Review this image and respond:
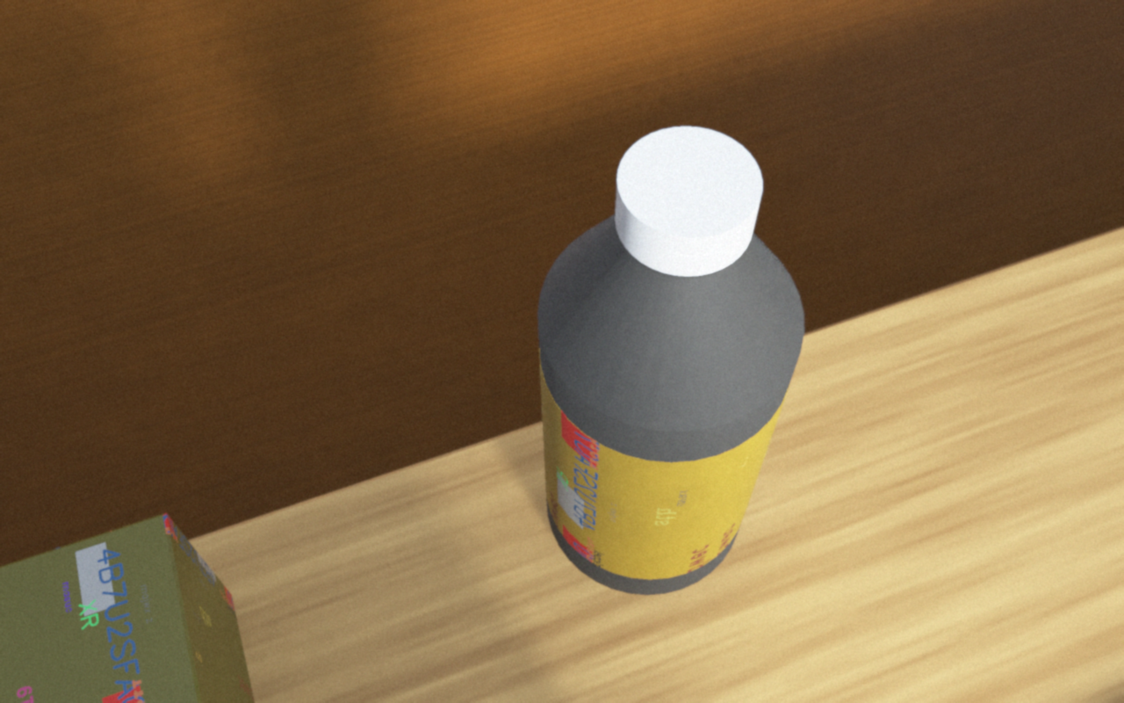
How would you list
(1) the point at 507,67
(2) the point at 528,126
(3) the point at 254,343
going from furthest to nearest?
1. (3) the point at 254,343
2. (2) the point at 528,126
3. (1) the point at 507,67

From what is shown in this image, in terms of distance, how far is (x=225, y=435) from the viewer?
0.875m

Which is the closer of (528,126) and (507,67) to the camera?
(507,67)

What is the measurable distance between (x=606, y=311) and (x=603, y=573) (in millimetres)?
123

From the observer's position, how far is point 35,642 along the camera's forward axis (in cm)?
27.0

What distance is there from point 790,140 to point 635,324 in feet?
2.058

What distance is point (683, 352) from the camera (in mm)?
239

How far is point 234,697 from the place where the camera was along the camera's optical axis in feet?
0.985

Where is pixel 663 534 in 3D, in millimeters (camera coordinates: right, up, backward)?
(28, -51, -301)

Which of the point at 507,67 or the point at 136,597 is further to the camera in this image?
the point at 507,67

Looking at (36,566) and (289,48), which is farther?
(289,48)

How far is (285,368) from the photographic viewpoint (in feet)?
2.722

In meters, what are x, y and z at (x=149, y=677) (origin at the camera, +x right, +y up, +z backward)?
(-0.102, -0.080, -0.265)

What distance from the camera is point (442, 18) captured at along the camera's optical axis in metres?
0.608

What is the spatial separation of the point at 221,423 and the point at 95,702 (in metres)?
0.618

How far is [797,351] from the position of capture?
25.8 centimetres

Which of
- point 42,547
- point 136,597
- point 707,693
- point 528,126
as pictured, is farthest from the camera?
point 42,547

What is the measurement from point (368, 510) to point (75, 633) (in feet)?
0.355

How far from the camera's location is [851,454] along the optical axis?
14.58 inches

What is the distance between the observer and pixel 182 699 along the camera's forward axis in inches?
10.32

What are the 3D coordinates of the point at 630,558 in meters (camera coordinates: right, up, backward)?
(0.020, -0.061, -0.319)
